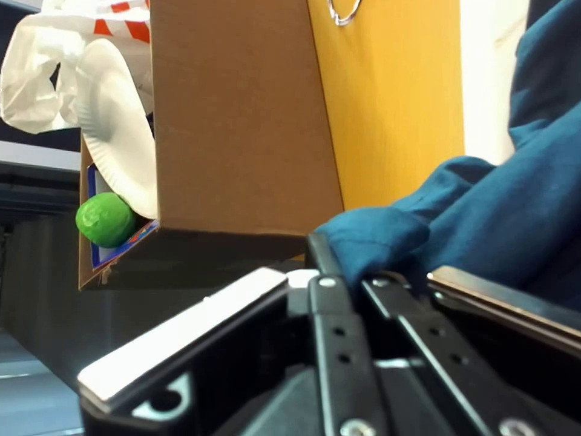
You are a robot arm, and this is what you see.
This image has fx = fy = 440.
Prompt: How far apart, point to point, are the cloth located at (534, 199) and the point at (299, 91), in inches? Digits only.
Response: 19.2

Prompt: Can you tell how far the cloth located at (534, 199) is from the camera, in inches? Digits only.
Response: 6.6

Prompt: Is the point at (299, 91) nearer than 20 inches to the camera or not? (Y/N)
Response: N

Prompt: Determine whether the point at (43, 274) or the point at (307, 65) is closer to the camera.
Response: point at (307, 65)

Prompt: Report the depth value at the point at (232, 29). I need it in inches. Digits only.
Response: 22.3

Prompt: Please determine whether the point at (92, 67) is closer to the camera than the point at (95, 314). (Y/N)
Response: Y

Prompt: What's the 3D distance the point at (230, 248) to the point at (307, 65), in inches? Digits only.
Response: 11.7

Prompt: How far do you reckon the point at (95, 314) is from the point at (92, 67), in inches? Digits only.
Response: 134.0

